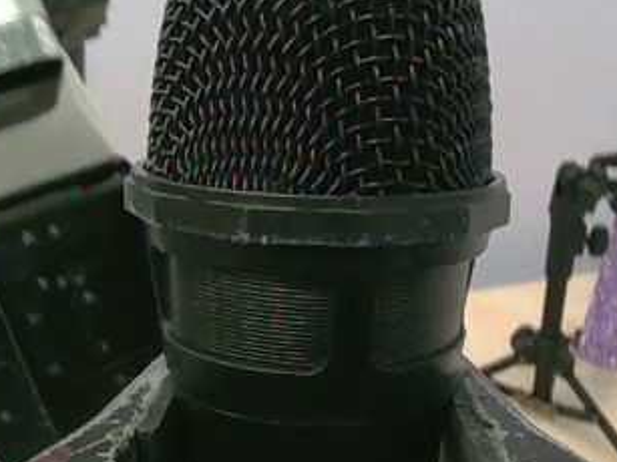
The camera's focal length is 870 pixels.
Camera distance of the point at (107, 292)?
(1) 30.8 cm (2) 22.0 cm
(2)
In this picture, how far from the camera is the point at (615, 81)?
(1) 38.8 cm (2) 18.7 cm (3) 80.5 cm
(3)
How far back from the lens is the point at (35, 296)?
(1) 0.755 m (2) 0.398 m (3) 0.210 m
(3)
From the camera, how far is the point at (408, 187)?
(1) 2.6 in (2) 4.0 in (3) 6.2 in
(2)
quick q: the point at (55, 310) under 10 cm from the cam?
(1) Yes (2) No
(2)
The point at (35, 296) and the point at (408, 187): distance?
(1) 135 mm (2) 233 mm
(1)
